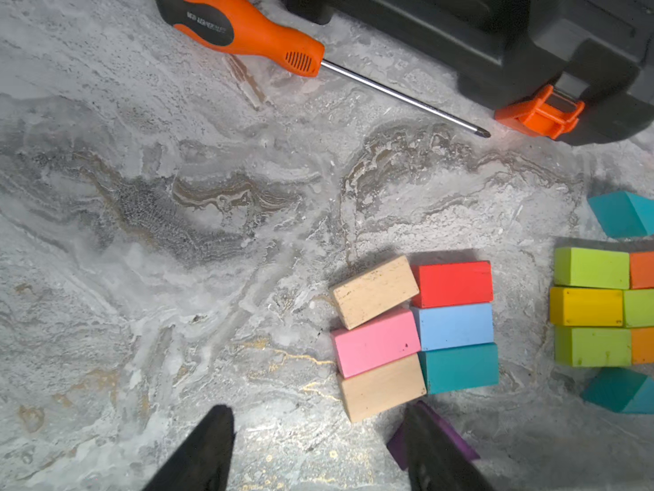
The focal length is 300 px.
Q1. how much up/down does the arm need to go, in the tool frame, to face the orange-handled screwdriver straight on
a. down 12.3cm
b. up 12.3cm
A1. b

Q2. How much should the hand move in the plane at right angles to the fingers to point right at the screwdriver shaft?
a. right 0.6cm; down 10.5cm
b. right 0.6cm; up 10.5cm
A2. b

Q3. Lateral offset, tool tip to the orange-handled screwdriver?
a. right 5.9cm
b. left 5.9cm
A3. b

